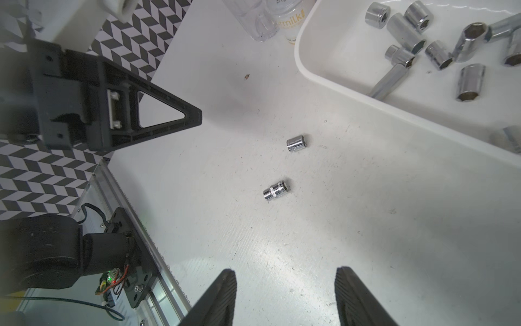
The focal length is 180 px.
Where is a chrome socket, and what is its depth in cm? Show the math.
Location: (473, 72)
Opposite edges: (466, 101), (474, 64)
Size in pixels = sqrt((474 - 466)^2 + (101 - 64)^2) = 38 px
Real size: about 3.3 cm
Depth = focal length * real size / size in pixels = 180 * 3.3 / 38 = 15.6 cm
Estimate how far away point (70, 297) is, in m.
0.392
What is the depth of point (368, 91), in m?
0.209
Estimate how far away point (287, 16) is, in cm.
24.0
